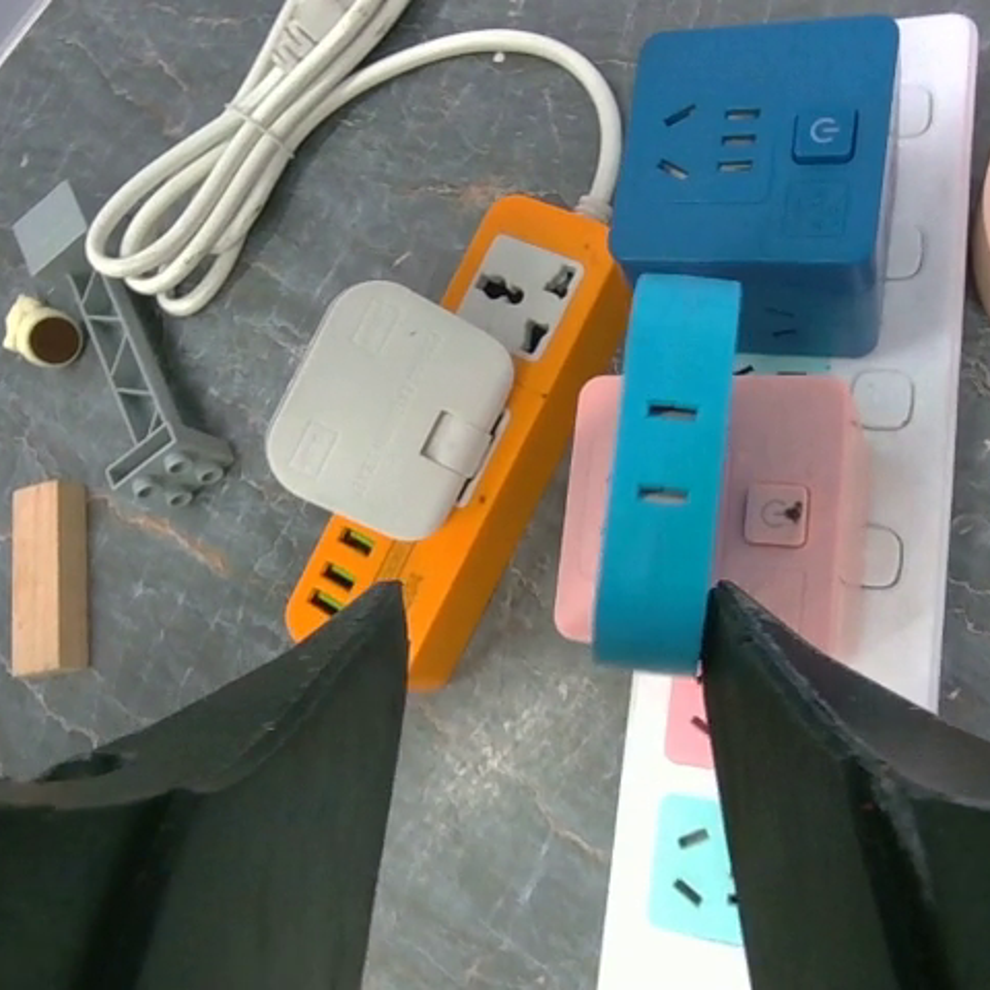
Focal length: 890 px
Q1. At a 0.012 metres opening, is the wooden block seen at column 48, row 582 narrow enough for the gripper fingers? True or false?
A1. False.

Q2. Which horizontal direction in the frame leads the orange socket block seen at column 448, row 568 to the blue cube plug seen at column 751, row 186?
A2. Right.

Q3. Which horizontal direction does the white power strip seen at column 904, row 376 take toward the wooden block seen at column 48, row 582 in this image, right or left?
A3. Left.

